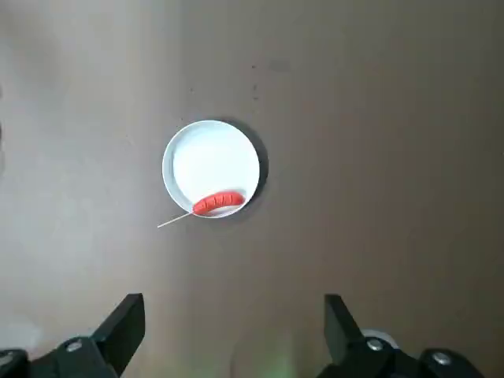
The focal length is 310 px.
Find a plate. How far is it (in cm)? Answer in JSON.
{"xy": [210, 161], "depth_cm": 58.8}
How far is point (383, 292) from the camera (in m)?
0.61
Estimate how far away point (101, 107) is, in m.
0.58
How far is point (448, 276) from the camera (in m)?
0.60
